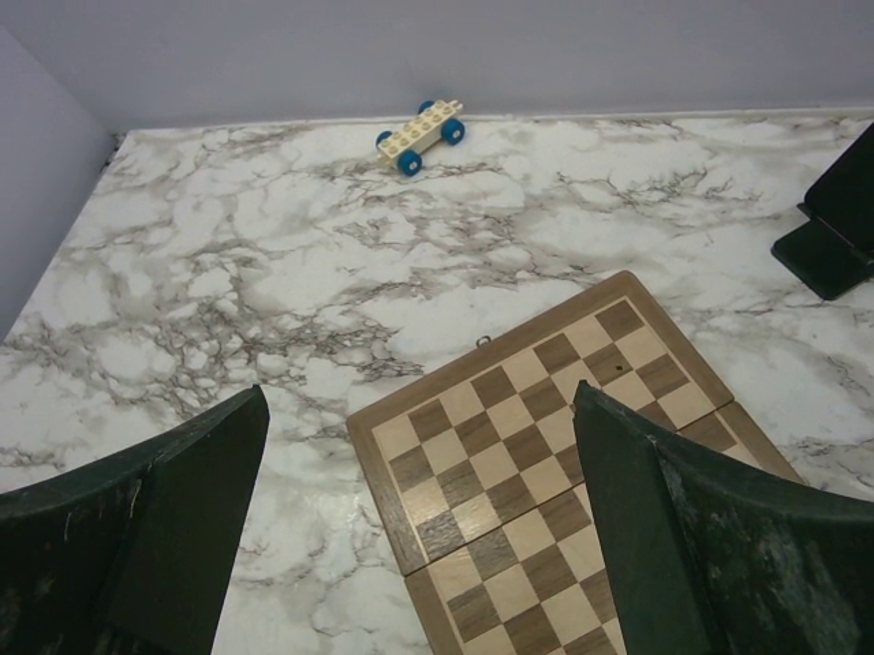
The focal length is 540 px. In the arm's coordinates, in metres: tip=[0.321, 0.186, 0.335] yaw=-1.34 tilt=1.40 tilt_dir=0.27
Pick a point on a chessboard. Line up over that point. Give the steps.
Chessboard: at (469, 456)
Where the gripper would land: (523, 547)
Error right in the picture ≈ -0.038 m
Error up in the picture ≈ 0.071 m
Picture right, in the arm's axes = (cos(yaw), sin(yaw)) = (cos(-1.34), sin(-1.34)) = (0.229, -0.973)
Picture up, in the arm's axes = (-sin(yaw), cos(yaw)) = (0.973, 0.229)
Move = error right × picture right + error up × picture up = -0.038 × (0.229, -0.973) + 0.071 × (0.973, 0.229) = (0.060, 0.053) m
Goal = tip + move = (0.321, 0.186) + (0.060, 0.053) = (0.381, 0.239) m
Length of the move = √(0.060² + 0.053²) = 0.080 m
Already lined up (within 0.02 m)? 0.080 ≥ 0.02, so no
